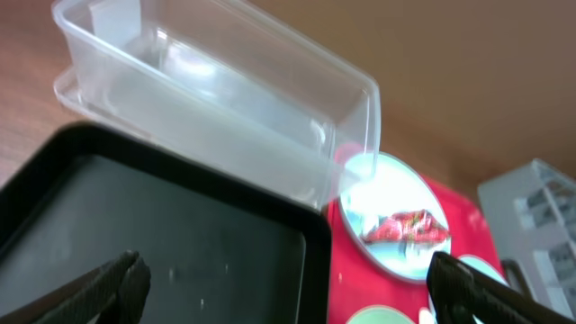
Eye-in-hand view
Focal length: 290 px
Quick sanity check: is the plate at column 397, row 193 closer than 30 centimetres to the end effector tips? (Y/N)
N

